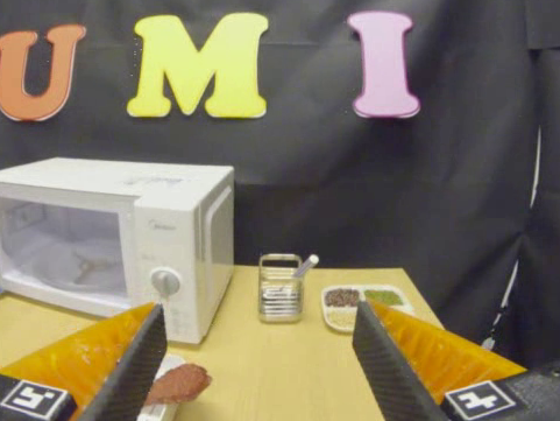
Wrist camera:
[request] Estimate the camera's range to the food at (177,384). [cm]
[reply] Approx. 32.8 centimetres.
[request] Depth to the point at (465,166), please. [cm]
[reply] Approx. 85.3 centimetres.
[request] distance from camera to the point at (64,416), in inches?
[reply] Approx. 2.6 inches.
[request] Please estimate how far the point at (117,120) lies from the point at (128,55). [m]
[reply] Approx. 0.202 metres.
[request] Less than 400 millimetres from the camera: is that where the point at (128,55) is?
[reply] No.
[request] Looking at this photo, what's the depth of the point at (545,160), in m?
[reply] Approx. 0.757 metres.
